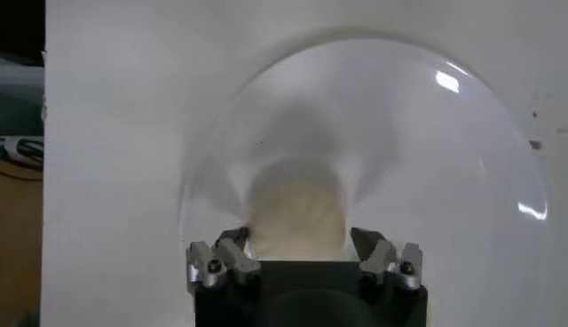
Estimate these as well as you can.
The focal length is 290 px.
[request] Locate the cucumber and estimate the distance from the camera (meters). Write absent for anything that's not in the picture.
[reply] absent
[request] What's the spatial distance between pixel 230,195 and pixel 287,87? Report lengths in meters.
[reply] 0.102
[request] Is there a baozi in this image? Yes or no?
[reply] yes
